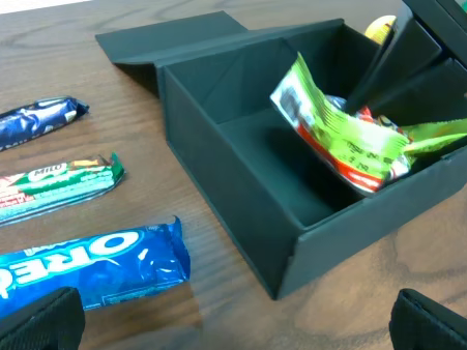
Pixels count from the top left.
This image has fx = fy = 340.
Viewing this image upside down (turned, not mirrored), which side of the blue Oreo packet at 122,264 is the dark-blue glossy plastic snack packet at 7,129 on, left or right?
right
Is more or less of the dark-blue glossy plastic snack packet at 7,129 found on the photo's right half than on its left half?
less
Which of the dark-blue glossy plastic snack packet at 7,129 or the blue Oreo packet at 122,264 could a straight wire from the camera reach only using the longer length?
the dark-blue glossy plastic snack packet
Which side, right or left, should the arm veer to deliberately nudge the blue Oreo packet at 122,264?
left
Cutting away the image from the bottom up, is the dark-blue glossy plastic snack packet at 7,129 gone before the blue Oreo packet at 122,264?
no
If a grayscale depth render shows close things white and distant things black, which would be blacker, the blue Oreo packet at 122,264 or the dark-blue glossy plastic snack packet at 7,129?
the dark-blue glossy plastic snack packet
